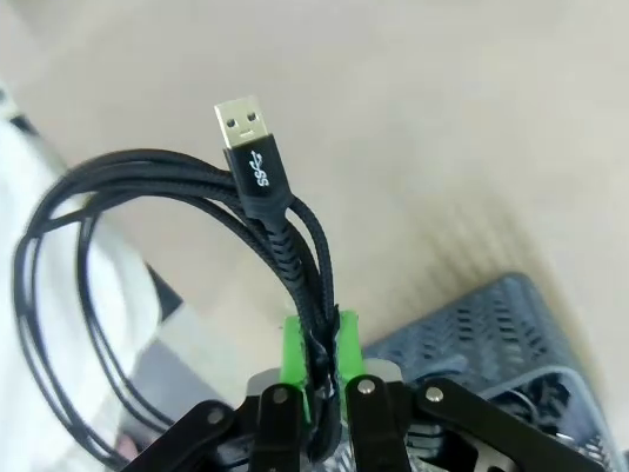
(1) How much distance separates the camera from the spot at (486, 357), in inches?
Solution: The spot at (486, 357) sits about 10.4 inches away.
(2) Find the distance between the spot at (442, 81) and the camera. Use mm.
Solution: The camera is 272 millimetres from the spot at (442, 81).
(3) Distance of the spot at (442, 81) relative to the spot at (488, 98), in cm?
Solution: About 3.5 centimetres, straight-line.
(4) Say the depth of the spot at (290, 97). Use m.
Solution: Its depth is about 0.300 metres.
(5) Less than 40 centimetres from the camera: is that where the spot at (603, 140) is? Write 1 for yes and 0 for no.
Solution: 1
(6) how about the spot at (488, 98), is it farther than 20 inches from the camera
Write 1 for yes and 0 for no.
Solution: 0
